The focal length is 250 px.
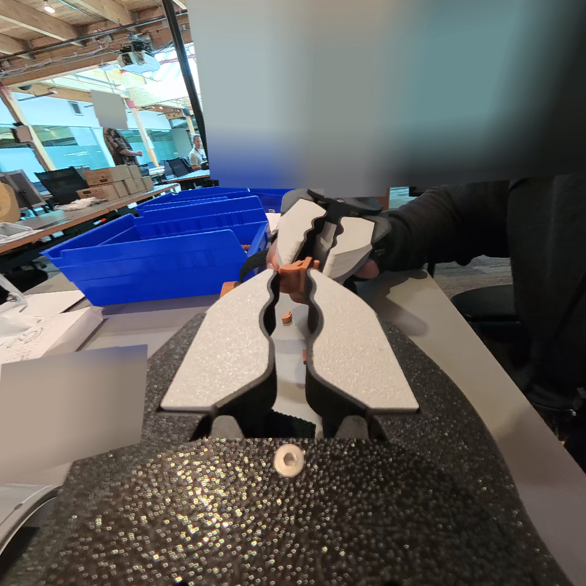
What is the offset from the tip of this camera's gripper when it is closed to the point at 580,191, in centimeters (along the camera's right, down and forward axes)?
(22.9, -7.0, 5.2)

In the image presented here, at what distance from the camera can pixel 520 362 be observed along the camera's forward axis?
0.277 m

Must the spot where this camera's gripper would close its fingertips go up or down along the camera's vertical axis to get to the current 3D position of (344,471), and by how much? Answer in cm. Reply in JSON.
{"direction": "down", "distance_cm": 4.5}

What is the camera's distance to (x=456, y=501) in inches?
1.72

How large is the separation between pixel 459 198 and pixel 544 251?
0.460 ft

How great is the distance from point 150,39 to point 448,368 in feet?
22.026

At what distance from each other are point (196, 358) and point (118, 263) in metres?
0.356

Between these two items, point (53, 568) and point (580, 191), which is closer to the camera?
point (53, 568)

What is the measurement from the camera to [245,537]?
1.56 inches

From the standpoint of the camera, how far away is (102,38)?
14.528ft

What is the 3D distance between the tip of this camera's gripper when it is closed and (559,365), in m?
0.254

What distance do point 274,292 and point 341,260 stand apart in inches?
2.28

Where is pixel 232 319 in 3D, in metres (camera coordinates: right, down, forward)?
(-0.022, 0.010, 0.091)

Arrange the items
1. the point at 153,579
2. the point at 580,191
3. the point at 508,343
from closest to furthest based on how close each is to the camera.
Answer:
the point at 153,579 → the point at 580,191 → the point at 508,343

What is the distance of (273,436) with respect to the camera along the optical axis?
18.2cm

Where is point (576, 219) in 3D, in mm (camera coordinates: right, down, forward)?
(227, -59, 197)

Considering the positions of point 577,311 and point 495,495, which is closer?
point 495,495

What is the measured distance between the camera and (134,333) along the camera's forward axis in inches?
12.86

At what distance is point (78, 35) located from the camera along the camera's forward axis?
14.384 feet

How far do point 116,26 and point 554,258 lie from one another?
7.039 m

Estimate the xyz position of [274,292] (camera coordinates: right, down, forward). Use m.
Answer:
(-0.009, 0.000, 0.115)

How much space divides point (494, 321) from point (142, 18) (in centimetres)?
697.1

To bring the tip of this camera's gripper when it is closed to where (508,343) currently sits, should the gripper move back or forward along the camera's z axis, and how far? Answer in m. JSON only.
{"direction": "forward", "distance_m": 0.212}

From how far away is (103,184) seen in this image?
2377 mm

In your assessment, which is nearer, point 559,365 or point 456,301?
point 559,365

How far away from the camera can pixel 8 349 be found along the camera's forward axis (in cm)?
29.2

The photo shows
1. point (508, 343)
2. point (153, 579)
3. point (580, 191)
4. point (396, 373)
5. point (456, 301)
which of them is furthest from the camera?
point (456, 301)
